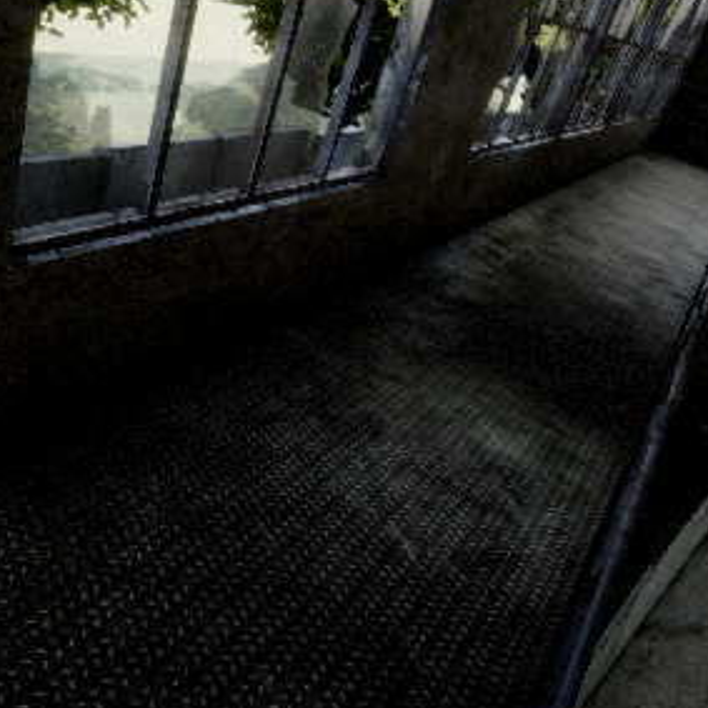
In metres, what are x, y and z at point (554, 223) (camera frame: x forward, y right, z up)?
(11.13, 2.59, 1.69)

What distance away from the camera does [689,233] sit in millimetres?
13421

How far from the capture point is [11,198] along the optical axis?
289 cm

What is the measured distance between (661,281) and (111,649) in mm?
8842

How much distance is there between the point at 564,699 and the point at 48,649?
67.1 inches

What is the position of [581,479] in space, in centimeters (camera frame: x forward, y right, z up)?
(505, 137, -78)

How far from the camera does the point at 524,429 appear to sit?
213 inches

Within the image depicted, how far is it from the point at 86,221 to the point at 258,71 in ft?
141

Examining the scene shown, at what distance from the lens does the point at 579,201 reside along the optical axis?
1308 cm

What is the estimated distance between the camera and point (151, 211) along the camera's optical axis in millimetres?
3846

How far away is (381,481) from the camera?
169 inches

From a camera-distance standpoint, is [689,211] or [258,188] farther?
[689,211]

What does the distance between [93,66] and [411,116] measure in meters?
30.5

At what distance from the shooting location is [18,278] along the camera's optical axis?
10.2ft

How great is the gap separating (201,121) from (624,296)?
24032mm

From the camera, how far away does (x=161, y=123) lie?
12.0 feet

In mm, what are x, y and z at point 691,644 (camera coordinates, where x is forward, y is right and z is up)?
(2319, 936, -824)

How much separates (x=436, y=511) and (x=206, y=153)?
9694 millimetres

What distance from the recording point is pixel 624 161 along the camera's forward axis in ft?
62.0
